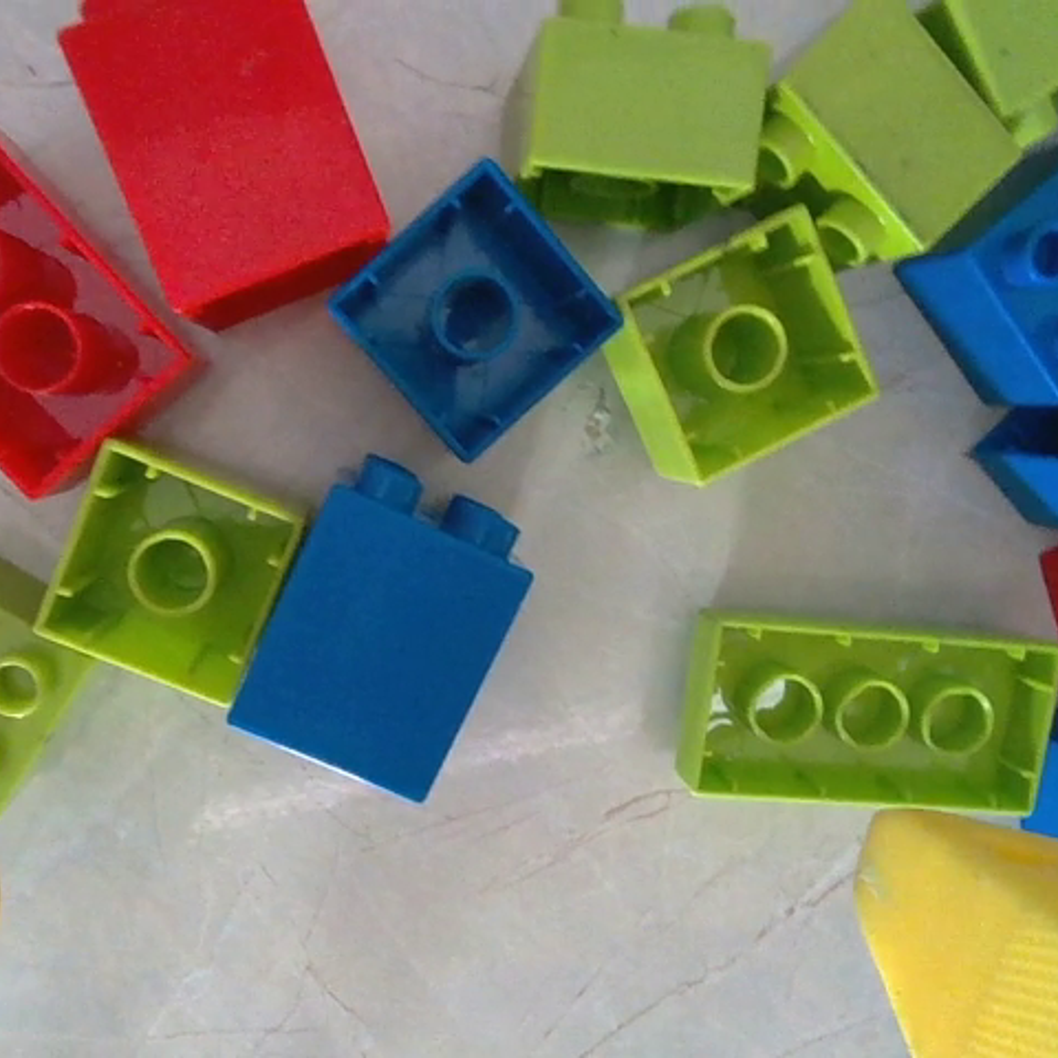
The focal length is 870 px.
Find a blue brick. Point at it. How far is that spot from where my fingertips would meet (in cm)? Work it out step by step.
Where the fingertips would meet: at (424, 859), depth ~ 9.3 cm
Blue brick: at (384, 646), depth ~ 12.3 cm
Ahead = object depth - fingertip depth = 12.3 - 9.3 = 3.0 cm
Right of the fingertips ~ -0.5 cm
Down from the fingertips ~ -1.9 cm
Straight-line distance = sqrt(ahead**2 + right**2 + down**2) = sqrt(3.0**2 + (-0.5)**2 + (-1.9)**2) = 3.6 cm
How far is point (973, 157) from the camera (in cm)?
11.9
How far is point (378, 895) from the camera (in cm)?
16.3
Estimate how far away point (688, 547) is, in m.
0.157
